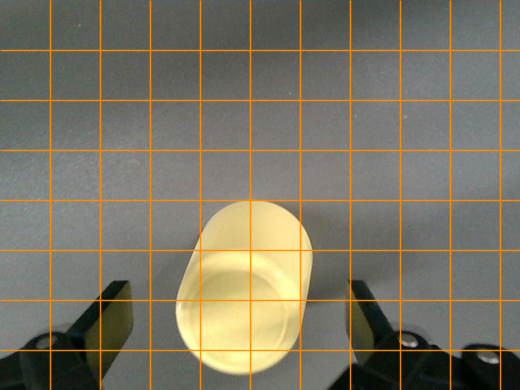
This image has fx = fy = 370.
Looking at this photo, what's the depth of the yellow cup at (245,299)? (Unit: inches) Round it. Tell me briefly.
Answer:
The depth is 6 in.
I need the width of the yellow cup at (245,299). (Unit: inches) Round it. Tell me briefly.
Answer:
About 2 in.
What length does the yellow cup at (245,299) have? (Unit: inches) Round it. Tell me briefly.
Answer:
It's about 4 in long.
